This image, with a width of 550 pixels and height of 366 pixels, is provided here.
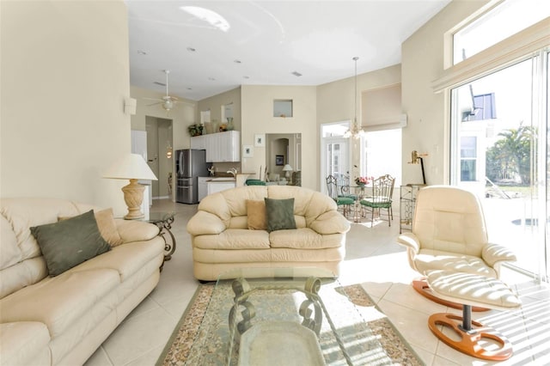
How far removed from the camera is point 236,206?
3.18m

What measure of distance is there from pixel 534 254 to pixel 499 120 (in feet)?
5.39

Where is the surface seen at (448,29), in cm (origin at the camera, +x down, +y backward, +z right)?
(-231, -371, 261)

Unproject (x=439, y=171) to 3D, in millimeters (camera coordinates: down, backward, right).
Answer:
(-186, -3961, 2644)

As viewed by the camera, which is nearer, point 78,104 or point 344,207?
point 78,104

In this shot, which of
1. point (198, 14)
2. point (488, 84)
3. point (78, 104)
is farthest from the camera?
point (198, 14)

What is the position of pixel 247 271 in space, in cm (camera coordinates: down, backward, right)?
(74, -206, -23)

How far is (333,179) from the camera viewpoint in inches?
262

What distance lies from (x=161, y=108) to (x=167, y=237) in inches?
206

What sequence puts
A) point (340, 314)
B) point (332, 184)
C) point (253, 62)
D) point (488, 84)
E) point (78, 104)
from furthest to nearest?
point (332, 184) → point (253, 62) → point (488, 84) → point (78, 104) → point (340, 314)

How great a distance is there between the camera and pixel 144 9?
378 centimetres

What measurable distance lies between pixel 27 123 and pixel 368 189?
630 centimetres

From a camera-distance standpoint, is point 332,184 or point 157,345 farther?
point 332,184

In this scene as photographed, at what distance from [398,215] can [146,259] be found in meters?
5.60

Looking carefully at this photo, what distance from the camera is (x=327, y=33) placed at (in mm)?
4609

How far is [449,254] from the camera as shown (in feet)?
7.58

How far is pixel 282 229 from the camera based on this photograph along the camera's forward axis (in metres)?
2.90

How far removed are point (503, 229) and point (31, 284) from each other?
194 inches

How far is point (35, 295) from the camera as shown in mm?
1423

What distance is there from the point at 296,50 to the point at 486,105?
3.52m

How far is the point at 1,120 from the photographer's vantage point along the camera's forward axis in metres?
1.97

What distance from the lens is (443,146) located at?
3.87 metres

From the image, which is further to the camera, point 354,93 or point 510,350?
point 354,93
